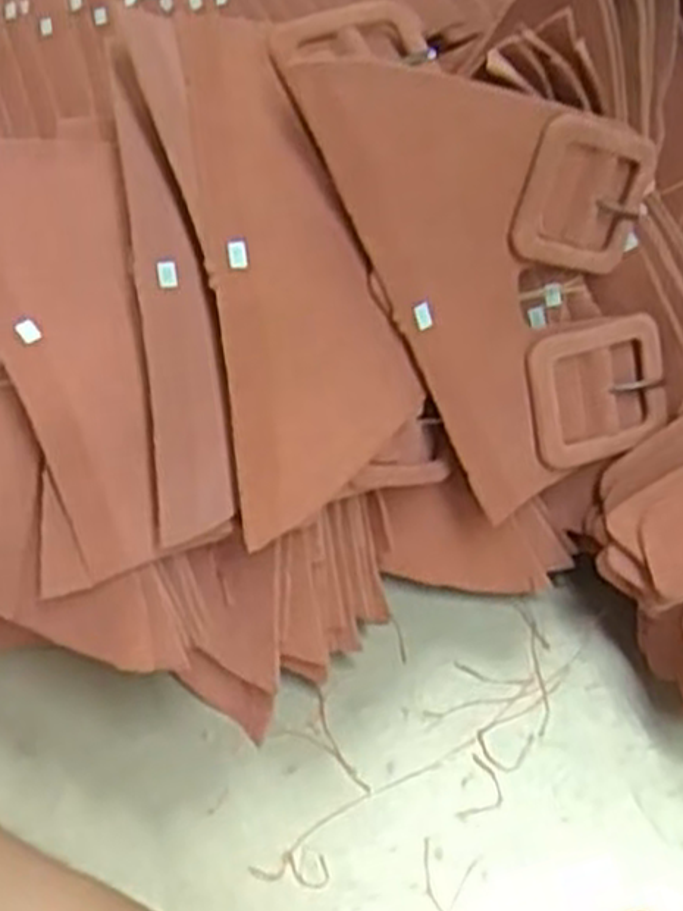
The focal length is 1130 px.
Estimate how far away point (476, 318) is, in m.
0.36
